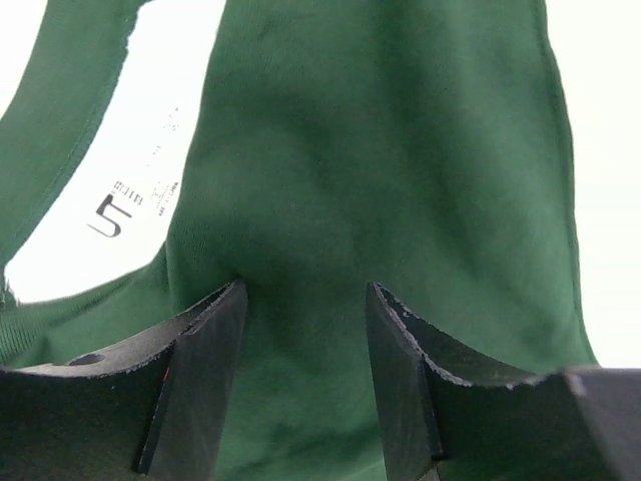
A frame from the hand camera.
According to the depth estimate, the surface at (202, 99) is 13.3 centimetres from the camera.
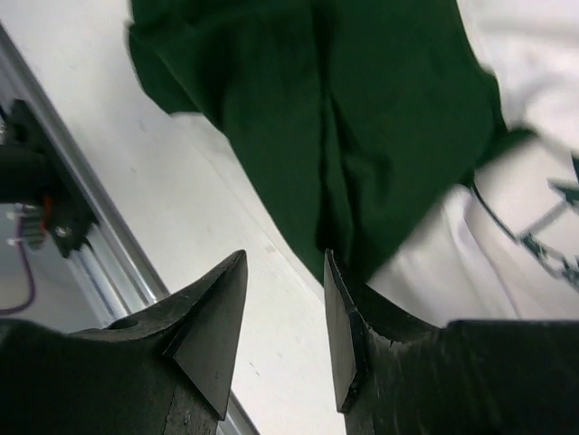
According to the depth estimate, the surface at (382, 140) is 18.1 centimetres from the camera.
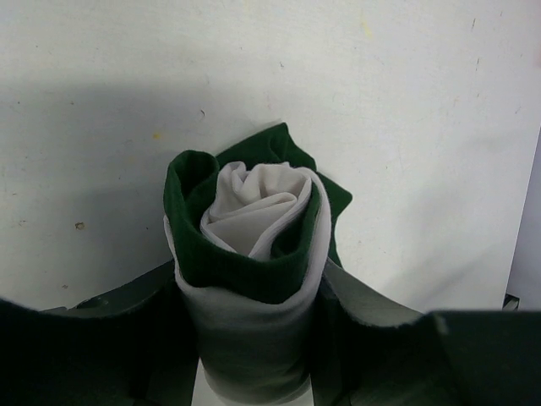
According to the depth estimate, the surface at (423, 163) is 27.2 centimetres from the camera.
